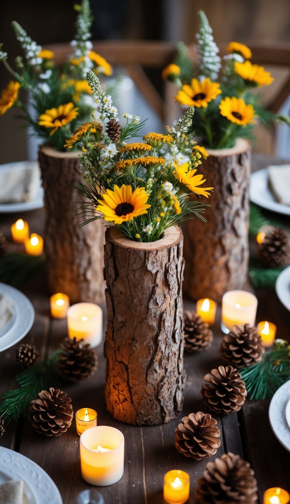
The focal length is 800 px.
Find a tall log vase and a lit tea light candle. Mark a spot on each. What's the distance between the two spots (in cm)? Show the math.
Tall log vase: pixel (144, 328), depth ≈ 103.8 cm
Lit tea light candle: pixel (103, 458), depth ≈ 96.8 cm
Gap across the image ≈ 15.6 cm
Depth gap = 103.8 − 96.8 = 7.0 cm
Straight-line distance = √(gap across the image² + depth gap²) = √(15.6² + 7.0²) = 17.1 cm
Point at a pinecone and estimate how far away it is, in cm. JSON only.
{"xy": [197, 436], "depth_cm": 102.6}
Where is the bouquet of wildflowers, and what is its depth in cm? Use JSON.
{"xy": [138, 172], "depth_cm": 105.8}
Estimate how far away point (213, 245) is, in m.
1.35
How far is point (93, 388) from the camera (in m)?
1.16
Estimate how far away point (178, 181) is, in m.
1.00
